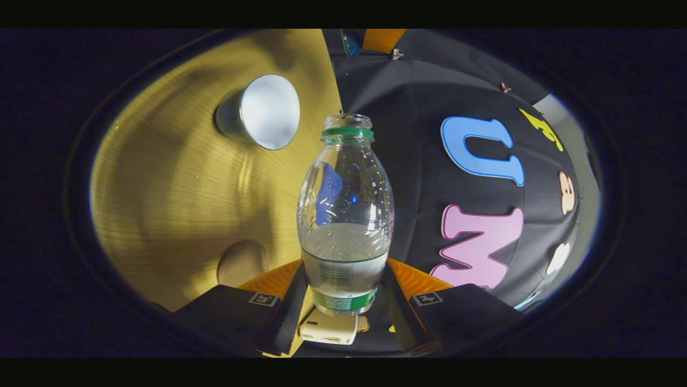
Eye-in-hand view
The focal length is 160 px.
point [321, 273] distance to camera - 106 millimetres
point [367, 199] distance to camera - 95 millimetres
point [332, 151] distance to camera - 98 millimetres
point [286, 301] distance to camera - 74 millimetres
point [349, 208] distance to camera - 94 millimetres
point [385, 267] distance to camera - 128 millimetres
